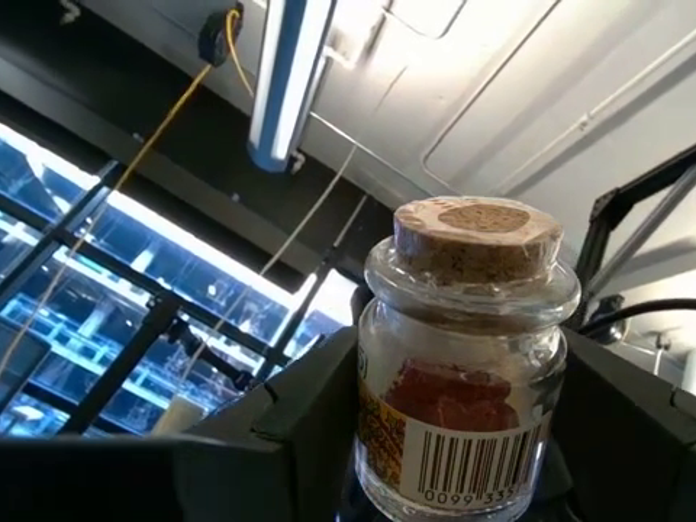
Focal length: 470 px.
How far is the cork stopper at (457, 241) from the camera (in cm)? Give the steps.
Actual size ~ 2.8 cm
Edge pixels: (393, 241), (558, 241)
Size in the image = 558 - 393 = 165 px
Distance from the camera = focal length * actual size / size in the image = 470 * 2.8 / 165 = 8.0 cm
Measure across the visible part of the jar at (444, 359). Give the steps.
Actual size ~ 3.8 cm
Edge pixels: (358, 354), (564, 366)
Size in the image = sqrt((564 - 358)**2 + (366 - 354)**2) = 206 px
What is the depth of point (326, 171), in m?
3.378
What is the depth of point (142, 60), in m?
2.947
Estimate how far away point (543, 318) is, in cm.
7.6
